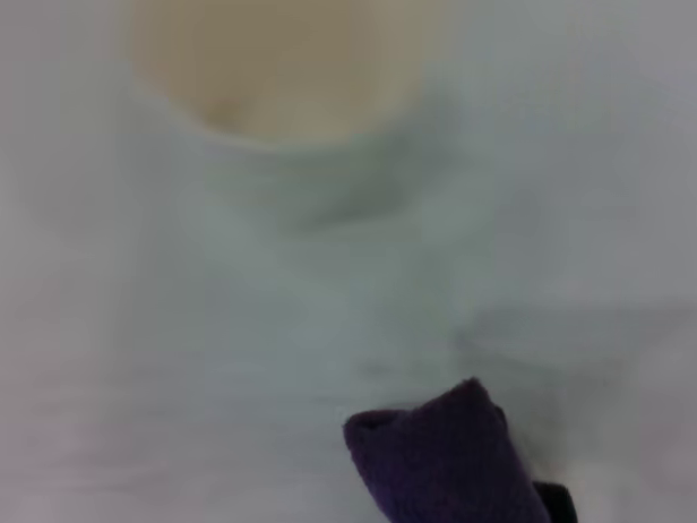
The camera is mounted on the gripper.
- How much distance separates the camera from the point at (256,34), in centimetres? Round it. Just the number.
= 30
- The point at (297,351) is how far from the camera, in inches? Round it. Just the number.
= 11
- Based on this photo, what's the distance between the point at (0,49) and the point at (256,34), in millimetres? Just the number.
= 108
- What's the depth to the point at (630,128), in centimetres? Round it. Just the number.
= 29
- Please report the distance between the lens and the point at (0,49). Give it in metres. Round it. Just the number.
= 0.29
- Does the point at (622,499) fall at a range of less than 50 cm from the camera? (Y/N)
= Y
